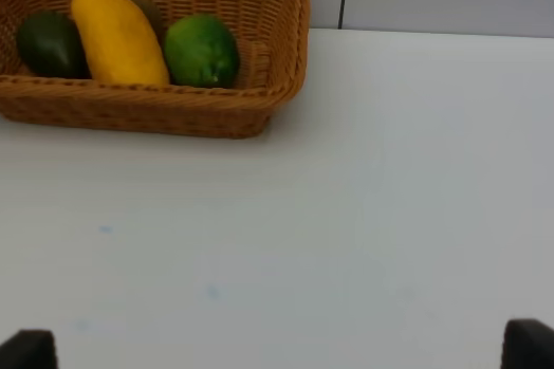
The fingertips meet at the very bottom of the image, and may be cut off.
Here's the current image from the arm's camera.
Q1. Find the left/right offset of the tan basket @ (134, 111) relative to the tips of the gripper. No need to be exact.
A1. My estimate is 10 cm to the left.

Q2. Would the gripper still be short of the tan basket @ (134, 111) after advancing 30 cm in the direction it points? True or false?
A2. true

